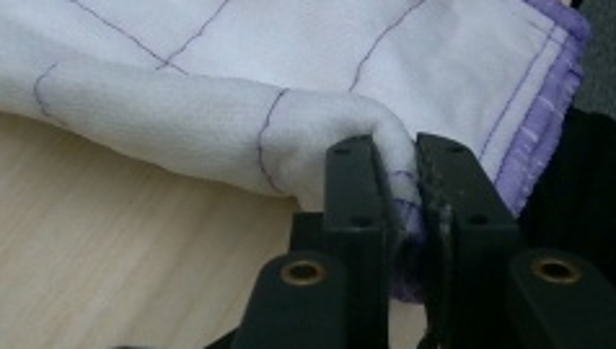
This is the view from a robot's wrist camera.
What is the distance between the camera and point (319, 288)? Approx. 0.067 m.
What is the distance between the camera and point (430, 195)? Approx. 0.089 m.
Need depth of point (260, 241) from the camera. Approx. 0.132 m.
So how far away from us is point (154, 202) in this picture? Approx. 0.133 m.
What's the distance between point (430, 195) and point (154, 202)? Approx. 0.070 m.
